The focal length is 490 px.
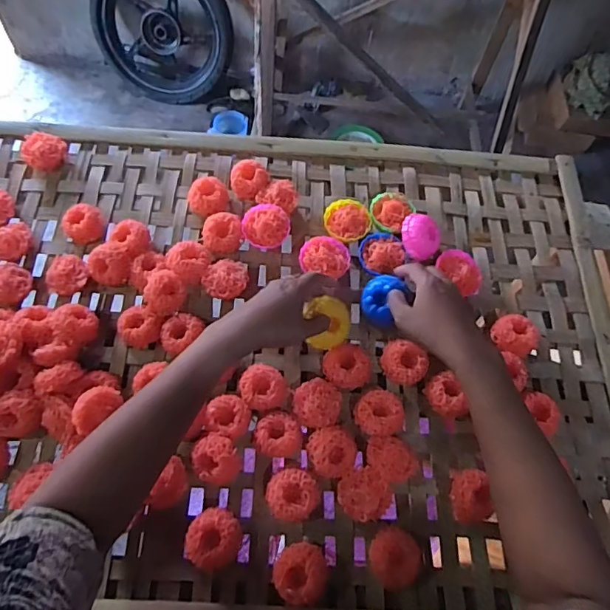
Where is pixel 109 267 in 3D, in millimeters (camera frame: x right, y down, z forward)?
(-237, -45, 595)

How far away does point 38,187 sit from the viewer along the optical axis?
68.5cm

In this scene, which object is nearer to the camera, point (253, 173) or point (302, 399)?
point (302, 399)

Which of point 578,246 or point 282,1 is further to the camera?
point 282,1

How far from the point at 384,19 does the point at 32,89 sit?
1519mm

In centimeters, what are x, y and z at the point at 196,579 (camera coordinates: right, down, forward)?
(-10.7, 27.0, 48.2)

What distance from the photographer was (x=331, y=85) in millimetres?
2196

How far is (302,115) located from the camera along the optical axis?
2.104 meters

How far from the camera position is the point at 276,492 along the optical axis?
0.499m

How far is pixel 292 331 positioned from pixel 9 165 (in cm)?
49.6

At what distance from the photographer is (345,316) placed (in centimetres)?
55.9

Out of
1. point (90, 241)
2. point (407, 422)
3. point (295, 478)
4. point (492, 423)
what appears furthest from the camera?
point (90, 241)

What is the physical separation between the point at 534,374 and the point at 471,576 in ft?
0.792

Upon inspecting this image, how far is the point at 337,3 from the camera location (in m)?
1.904

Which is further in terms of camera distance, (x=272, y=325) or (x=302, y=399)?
(x=302, y=399)

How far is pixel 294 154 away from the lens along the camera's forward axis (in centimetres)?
70.9

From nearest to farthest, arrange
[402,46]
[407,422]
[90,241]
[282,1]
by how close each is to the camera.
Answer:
[407,422] → [90,241] → [282,1] → [402,46]

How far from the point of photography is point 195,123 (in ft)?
6.984

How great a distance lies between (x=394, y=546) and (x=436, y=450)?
114 millimetres

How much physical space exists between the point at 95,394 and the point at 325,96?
197.7cm

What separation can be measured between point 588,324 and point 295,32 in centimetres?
174.2

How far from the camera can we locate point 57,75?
2194 millimetres

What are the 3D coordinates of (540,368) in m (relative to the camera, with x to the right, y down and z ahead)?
(0.287, 0.077, 0.598)
